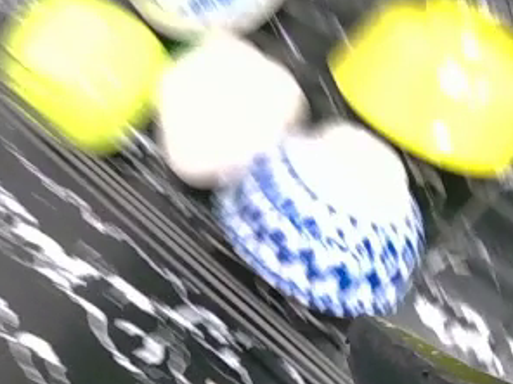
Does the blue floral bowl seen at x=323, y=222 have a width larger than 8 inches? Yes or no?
no
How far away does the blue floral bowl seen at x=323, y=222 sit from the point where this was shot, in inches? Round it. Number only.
13
